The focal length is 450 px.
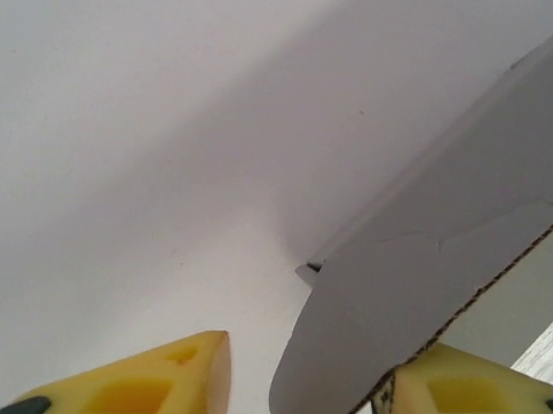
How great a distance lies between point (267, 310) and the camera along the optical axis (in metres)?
0.222

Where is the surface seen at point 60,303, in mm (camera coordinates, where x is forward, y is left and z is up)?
(228, 107, -48)

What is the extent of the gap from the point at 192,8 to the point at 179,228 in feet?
0.381

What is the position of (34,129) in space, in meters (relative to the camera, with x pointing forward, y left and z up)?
(0.235, 0.125, 0.040)

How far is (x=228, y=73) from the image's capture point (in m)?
0.231

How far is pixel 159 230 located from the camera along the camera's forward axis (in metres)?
0.228

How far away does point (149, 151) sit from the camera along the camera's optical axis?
0.231m

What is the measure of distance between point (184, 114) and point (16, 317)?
0.429ft

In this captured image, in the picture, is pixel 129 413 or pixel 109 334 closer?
pixel 129 413

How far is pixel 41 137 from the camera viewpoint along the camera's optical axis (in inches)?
9.22

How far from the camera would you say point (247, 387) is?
220 mm

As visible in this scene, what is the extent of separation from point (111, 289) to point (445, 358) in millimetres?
190

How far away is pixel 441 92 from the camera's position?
0.737 feet

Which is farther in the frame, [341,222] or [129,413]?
[341,222]

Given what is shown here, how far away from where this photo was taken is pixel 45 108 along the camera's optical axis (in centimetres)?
23.5

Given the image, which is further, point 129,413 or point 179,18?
point 179,18

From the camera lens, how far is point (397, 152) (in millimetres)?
224

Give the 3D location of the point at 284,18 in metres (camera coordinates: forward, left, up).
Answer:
(0.232, -0.004, 0.099)

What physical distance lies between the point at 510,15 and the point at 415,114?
0.075m

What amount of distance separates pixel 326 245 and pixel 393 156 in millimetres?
56

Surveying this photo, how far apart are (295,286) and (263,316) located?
21mm
